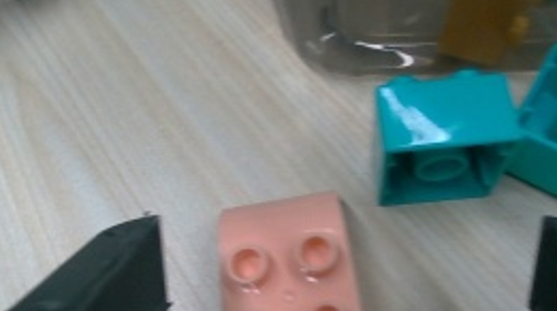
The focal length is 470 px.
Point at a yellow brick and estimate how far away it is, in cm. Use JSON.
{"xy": [487, 3], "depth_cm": 12.5}
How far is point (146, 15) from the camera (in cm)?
17.6
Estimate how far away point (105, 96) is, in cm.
16.2
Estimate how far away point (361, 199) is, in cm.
13.7
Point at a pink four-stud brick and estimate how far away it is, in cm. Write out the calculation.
Pixel: (289, 284)
Edge pixels: (222, 295), (355, 274)
Span in the image = √((355 − 222)² + (295 − 274)²) = 135 px
Real span ≈ 3.1 cm
Depth = focal length × real span ÷ span in the image = 470 × 3.1 ÷ 135 = 10.8 cm
